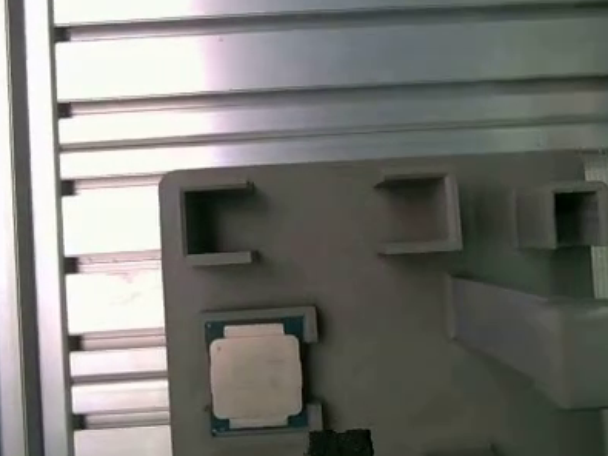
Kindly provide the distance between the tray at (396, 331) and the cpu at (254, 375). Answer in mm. 74mm.
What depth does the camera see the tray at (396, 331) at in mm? 308mm.
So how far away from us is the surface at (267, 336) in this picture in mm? 292mm.
